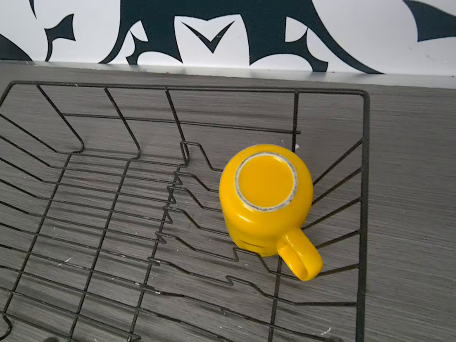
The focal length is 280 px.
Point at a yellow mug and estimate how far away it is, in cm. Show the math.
Pixel: (265, 199)
Edges: (224, 220), (310, 209)
Size in the image = sqrt((310 - 224)^2 + (220 - 209)^2) = 87 px
Actual size ≈ 7.1 cm
Distance = focal length * actual size / size in the image = 280 * 7.1 / 87 = 22.9 cm
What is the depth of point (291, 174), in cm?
22.9
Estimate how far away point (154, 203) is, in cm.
39.2
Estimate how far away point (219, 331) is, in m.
0.31
